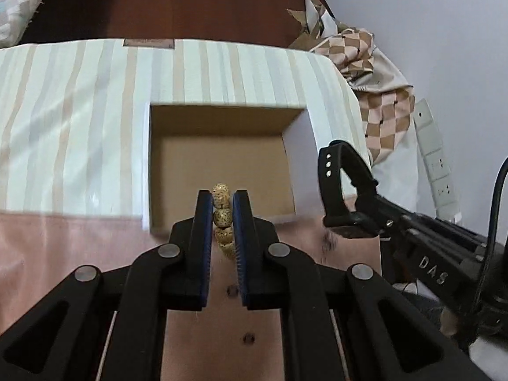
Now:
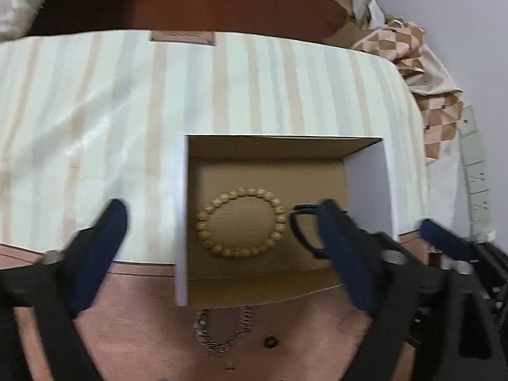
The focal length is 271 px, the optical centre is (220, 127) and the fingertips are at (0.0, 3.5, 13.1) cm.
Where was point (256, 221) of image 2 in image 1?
[209, 186]
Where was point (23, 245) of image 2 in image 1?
[17, 207]
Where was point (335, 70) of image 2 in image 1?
[273, 63]
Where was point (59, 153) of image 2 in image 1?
[52, 131]
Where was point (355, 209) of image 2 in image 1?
[294, 175]
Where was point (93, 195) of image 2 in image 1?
[78, 162]
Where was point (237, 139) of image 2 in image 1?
[190, 109]
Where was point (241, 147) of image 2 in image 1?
[195, 118]
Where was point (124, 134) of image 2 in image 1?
[104, 115]
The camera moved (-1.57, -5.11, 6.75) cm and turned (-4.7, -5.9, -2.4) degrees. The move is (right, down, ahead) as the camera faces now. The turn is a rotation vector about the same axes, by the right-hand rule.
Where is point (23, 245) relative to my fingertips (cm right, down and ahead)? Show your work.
Match in image 1: (17, 207)
Lens distortion: too large to triangulate
Estimated depth ≈ 18.8 cm
Right of the camera ≈ -18.8 cm
Down from the camera ≈ 11.2 cm
Offset = (right, down, depth) - fingertips = (-18.8, 11.2, 18.8) - (0.0, 3.5, 13.1) = (-18.8, 7.7, 5.7) cm
Between the fingers? no
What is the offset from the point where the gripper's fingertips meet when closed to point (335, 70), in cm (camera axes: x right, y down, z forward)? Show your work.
Match in image 1: (273, 63)
Lens distortion: too large to triangulate
Estimated depth ≈ 30.3 cm
Right of the camera ≈ 13.9 cm
Down from the camera ≈ -6.9 cm
Offset = (right, down, depth) - fingertips = (13.9, -6.9, 30.3) - (0.0, 3.5, 13.1) = (13.9, -10.4, 17.2) cm
Between the fingers? no
